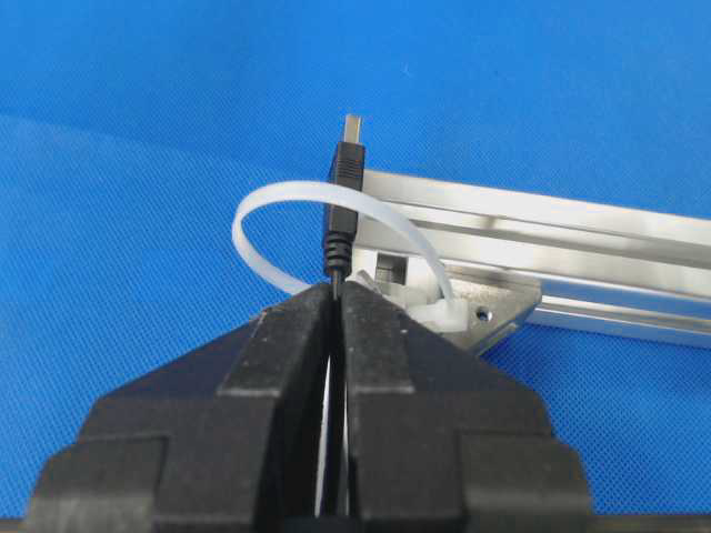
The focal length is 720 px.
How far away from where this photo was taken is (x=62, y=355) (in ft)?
0.691

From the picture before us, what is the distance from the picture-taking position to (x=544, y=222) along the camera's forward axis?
8.24 inches

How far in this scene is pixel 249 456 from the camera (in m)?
0.070

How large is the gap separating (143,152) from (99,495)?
200mm

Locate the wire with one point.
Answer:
[346, 212]

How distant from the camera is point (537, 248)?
205 millimetres

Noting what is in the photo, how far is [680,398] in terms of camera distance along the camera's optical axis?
0.712 ft

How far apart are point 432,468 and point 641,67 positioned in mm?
264

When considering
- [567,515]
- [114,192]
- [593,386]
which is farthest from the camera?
[114,192]

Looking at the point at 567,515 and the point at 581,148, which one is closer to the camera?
the point at 567,515

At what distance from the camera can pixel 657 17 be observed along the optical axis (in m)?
0.304

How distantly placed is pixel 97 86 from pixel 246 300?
10.5 cm

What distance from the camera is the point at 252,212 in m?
0.240

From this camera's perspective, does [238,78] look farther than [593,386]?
Yes

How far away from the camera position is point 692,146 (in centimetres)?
26.9

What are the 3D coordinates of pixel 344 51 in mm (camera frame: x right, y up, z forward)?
(-2, 88, 281)

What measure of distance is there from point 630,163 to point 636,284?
3.13 inches

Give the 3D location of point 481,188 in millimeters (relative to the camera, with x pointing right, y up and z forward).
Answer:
(39, 26, 214)
